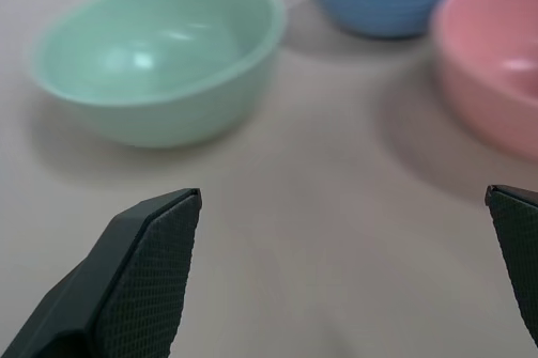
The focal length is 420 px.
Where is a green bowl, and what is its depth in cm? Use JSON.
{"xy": [155, 57], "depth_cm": 28.8}
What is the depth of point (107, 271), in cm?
6.3
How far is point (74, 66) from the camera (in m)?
0.248
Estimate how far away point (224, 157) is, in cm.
23.6
